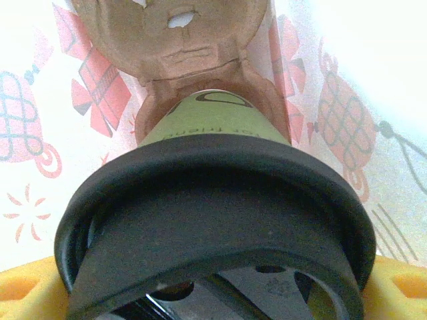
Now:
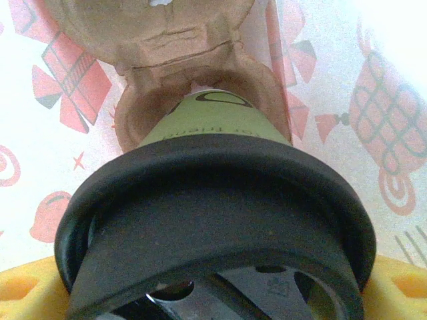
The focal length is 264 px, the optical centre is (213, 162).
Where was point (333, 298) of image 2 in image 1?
on the gripper
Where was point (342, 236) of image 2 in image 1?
on the gripper
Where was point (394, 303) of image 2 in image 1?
on the gripper
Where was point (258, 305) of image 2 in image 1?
moved
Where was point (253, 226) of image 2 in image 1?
on the gripper
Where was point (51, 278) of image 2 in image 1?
on the gripper
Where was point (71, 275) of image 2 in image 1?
on the gripper
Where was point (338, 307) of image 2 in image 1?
on the gripper
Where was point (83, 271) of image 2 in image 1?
on the gripper
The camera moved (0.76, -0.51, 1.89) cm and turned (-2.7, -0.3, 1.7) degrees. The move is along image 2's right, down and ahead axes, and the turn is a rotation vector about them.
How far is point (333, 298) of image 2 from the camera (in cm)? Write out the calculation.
Same point in image 1: it moves with the camera, so can't triangulate
Estimated depth ≈ 6.1 cm
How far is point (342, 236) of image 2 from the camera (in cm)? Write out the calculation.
Same point in image 1: it moves with the camera, so can't triangulate
Estimated depth ≈ 7.2 cm
